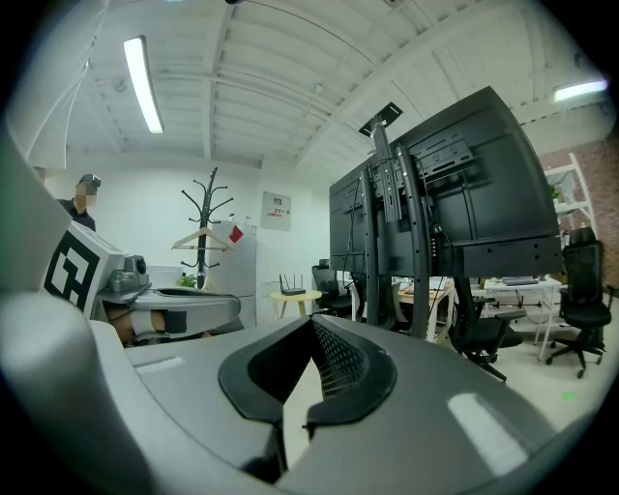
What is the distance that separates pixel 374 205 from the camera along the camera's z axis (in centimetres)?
60.4

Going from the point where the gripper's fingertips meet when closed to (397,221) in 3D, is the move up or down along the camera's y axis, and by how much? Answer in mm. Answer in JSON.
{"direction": "up", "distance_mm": 151}

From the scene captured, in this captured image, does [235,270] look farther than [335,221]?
Yes

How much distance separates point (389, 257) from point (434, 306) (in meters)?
0.845

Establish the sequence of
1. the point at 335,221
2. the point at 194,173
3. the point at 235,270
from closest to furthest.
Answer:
the point at 335,221, the point at 235,270, the point at 194,173

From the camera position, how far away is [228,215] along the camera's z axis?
6.178ft

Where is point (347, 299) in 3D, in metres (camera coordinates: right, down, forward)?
(0.581, 0.876, 2.241)

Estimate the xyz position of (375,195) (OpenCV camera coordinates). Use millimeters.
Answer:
(288, -223, 607)

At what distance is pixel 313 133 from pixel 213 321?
2.408 m

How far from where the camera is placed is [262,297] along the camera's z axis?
1.908 metres

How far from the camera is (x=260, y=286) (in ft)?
6.291

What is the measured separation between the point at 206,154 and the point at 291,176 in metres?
1.428

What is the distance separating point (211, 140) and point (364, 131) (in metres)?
2.121

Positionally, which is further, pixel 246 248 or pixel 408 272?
pixel 246 248

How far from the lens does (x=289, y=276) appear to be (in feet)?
7.052

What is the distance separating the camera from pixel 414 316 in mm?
372

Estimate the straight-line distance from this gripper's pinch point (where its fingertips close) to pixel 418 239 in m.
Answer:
0.441

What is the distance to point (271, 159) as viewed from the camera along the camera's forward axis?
222.0 cm

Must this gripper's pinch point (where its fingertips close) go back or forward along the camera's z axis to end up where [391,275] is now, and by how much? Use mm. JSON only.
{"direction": "forward", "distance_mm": 457}

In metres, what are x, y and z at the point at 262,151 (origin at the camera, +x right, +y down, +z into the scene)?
(-0.822, -1.571, 2.118)

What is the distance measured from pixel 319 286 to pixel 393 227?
1.929 m

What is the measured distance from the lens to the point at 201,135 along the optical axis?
1.528 m

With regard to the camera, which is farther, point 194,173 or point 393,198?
point 194,173

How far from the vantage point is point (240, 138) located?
1.784 meters

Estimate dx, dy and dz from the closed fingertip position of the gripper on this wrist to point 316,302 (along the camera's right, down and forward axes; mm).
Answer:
(84, 839, 2082)

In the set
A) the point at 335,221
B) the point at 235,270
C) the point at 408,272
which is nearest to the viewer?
the point at 408,272

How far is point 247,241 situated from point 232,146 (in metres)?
1.666
